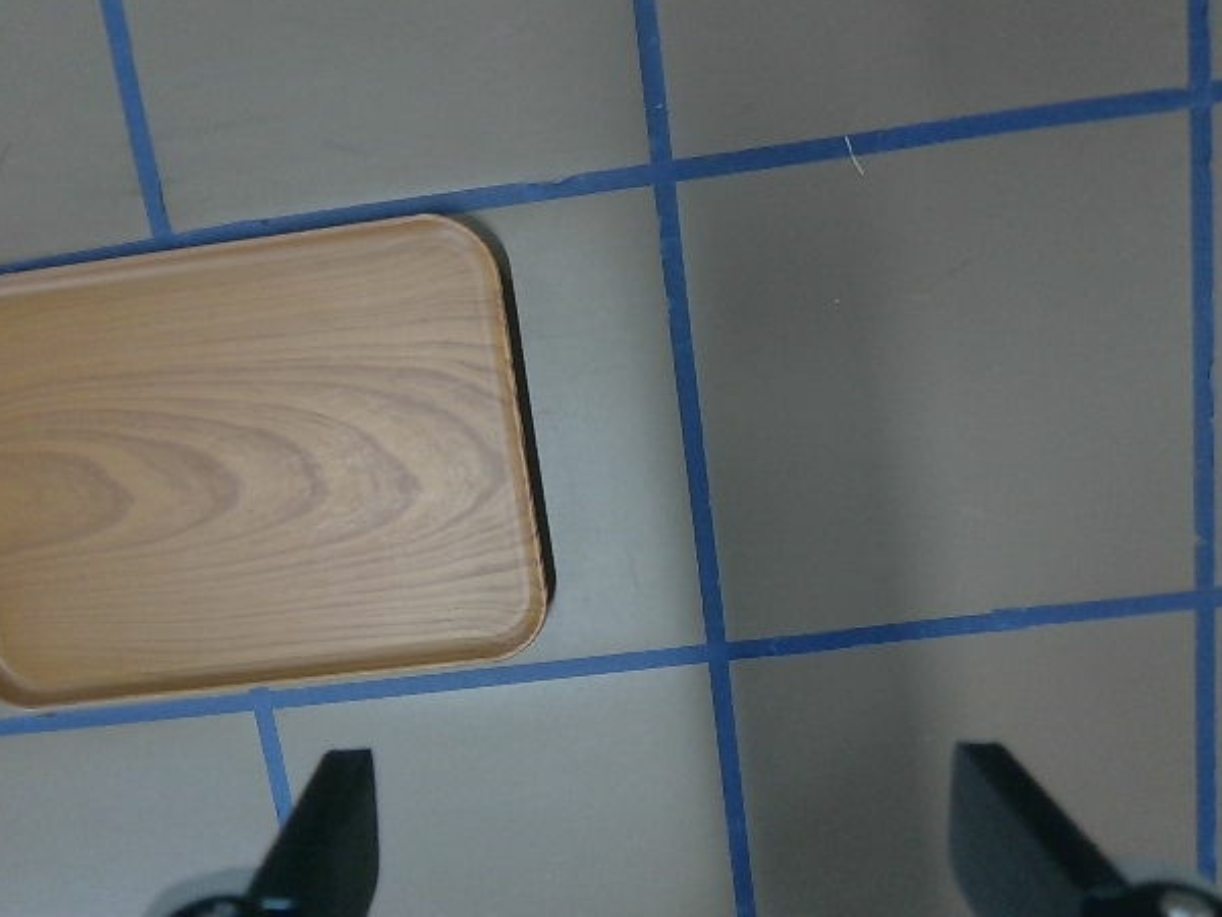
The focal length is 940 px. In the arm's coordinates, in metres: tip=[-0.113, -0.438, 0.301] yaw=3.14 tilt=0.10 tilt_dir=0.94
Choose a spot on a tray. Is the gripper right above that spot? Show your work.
Tray: at (227, 463)
Where the gripper would land: (646, 432)
Error right in the image ≈ -0.210 m
Error up in the image ≈ -0.015 m
Image right, in the arm's axes = (cos(yaw), sin(yaw)) = (cos(3.14), sin(3.14)) = (-1.000, 0.002)
Image up, in the arm's axes = (-sin(yaw), cos(yaw)) = (-0.002, -1.000)
Move = error right · image right + error up · image up = -0.210 · (-1.000, 0.002) + (-0.015) · (-0.002, -1.000) = (0.210, 0.015) m
Target = tip + move = (-0.113, -0.438) + (0.210, 0.015) = (0.097, -0.423) m
Length of the move = √(0.210² + 0.015²) = 0.211 m
Lined up (within 0.02 m)? 0.211 ≥ 0.02, so no
